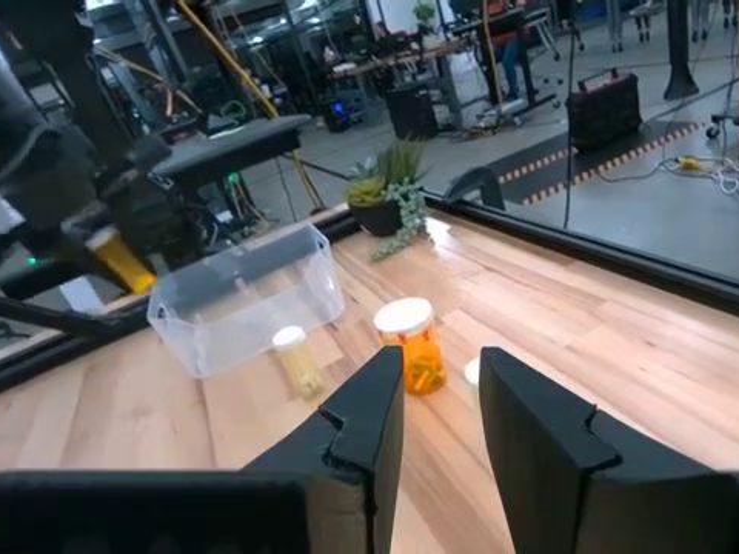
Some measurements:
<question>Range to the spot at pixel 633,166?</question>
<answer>Approximately 293 centimeters.</answer>
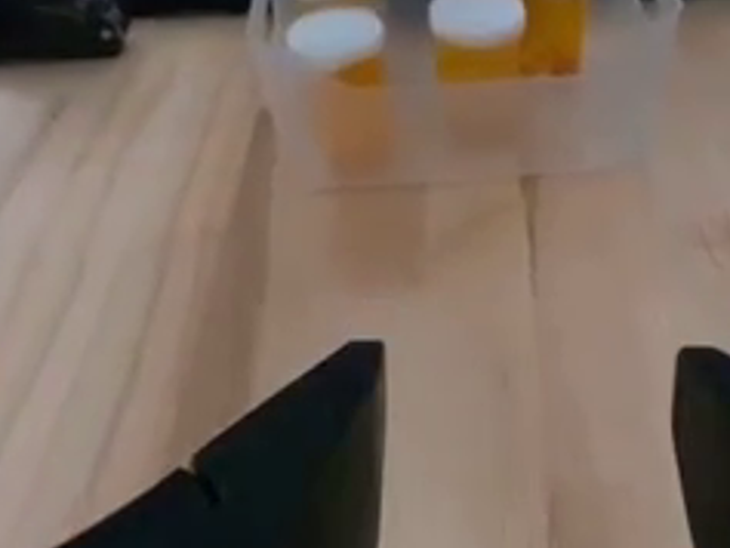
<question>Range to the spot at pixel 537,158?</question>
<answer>Approximately 47 centimeters.</answer>
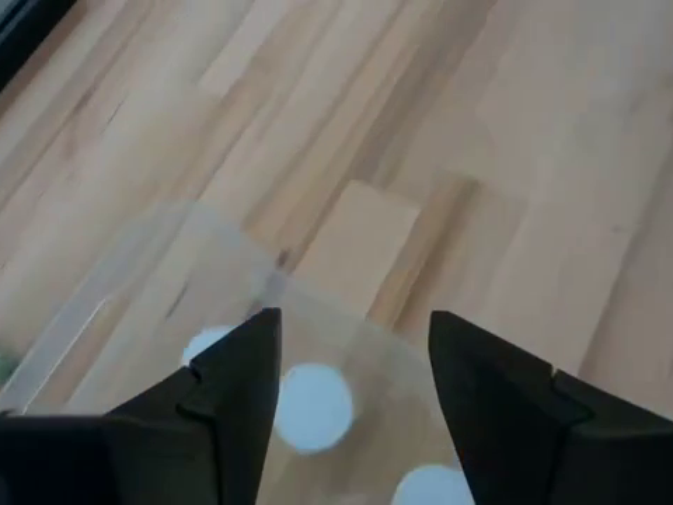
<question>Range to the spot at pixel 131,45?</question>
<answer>Approximately 29 centimeters.</answer>
